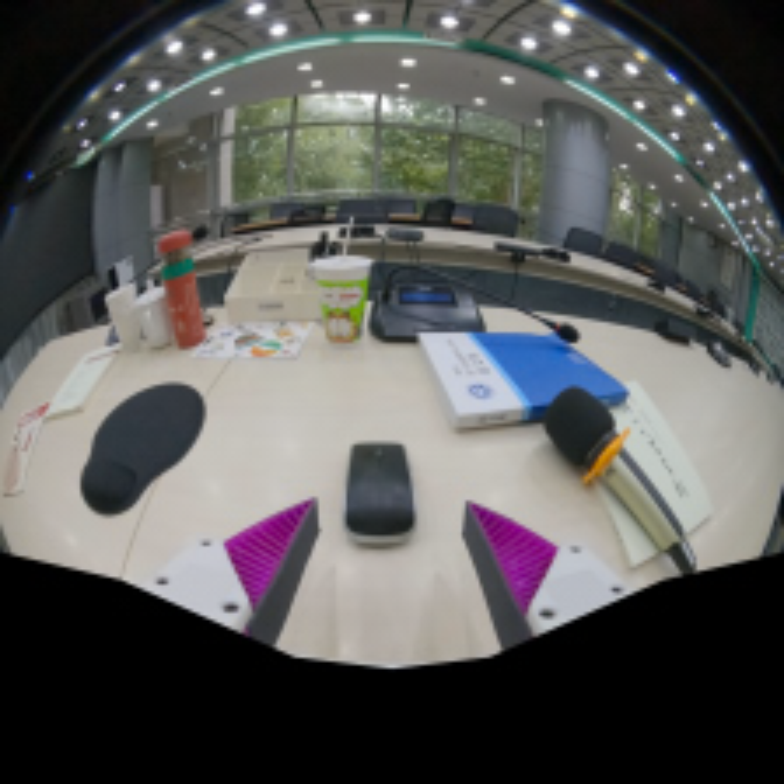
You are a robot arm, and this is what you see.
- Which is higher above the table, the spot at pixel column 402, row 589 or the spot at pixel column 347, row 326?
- The spot at pixel column 347, row 326.
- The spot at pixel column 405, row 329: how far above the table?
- 0.8 in.
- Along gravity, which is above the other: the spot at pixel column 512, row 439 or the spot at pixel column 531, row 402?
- The spot at pixel column 531, row 402.
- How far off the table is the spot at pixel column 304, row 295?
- 2.0 in.
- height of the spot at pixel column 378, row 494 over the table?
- 1.1 in.
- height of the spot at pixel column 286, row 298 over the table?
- 1.9 in.
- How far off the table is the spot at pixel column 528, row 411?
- 0.8 in.
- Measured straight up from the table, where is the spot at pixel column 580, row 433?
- 2.1 in.
